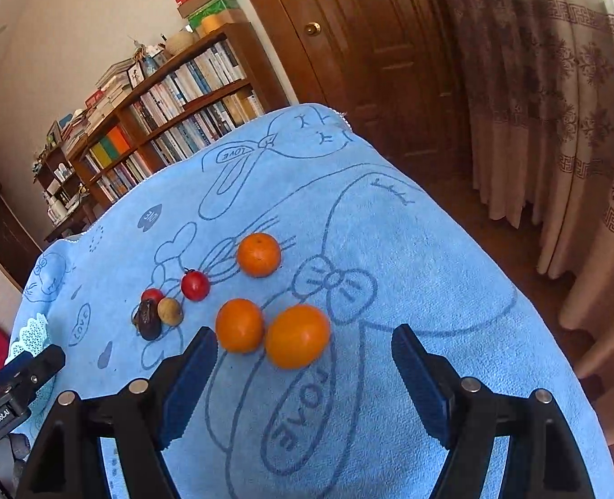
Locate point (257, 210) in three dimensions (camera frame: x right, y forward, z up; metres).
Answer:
(-0.058, 0.323, 0.047)

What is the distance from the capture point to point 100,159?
1.51 meters

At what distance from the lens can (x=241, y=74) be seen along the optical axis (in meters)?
1.01

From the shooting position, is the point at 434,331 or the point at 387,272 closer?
the point at 434,331

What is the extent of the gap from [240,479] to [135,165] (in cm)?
184.3

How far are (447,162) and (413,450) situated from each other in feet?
4.66

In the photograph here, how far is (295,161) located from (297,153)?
0.02 meters

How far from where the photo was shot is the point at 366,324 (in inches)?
6.88

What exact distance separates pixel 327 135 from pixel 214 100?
97.1 cm

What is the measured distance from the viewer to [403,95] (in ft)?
3.54

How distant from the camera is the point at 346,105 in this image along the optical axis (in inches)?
46.85

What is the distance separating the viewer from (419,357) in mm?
84

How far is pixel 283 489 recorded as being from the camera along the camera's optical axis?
0.377ft

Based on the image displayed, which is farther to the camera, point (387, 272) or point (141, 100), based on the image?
point (141, 100)

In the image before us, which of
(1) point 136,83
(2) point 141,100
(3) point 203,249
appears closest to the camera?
(3) point 203,249

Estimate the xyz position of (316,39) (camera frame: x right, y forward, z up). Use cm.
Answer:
(4.3, 98.4, 94.0)

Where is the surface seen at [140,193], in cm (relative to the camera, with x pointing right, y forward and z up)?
(-36.9, 52.8, 12.6)

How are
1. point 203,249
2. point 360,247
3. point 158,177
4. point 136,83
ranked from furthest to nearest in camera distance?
point 136,83, point 158,177, point 203,249, point 360,247

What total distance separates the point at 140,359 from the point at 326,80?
4.253ft

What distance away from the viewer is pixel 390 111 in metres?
1.15

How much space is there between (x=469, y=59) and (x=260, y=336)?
3.522 feet

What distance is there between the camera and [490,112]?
71.4cm

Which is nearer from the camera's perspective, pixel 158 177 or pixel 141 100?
pixel 158 177
